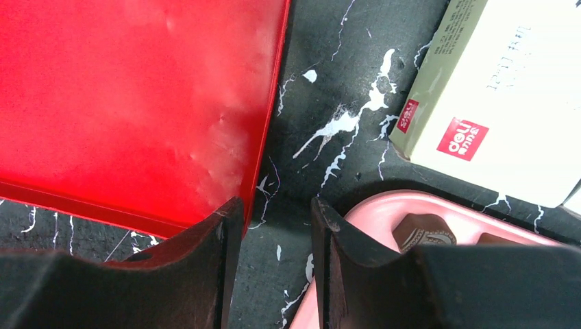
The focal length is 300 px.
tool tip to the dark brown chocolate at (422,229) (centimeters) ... 7.0
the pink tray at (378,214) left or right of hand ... right
